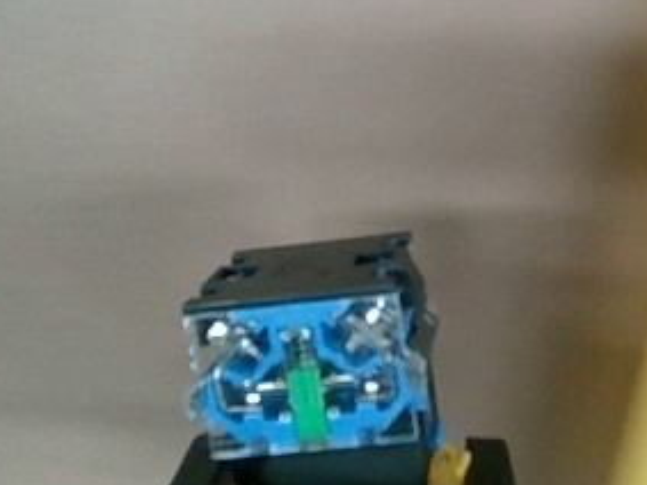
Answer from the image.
What depth does the camera see the spot at pixel 211,197 at in centimeters? Leave out the unit.
Answer:
21.5
what is distance between the spot at pixel 421,204 and the spot at pixel 357,90
(in centimeters) Leave out the unit.
Answer:
3.1
the camera and the spot at pixel 570,280 more than 10 cm apart?
Answer:
yes
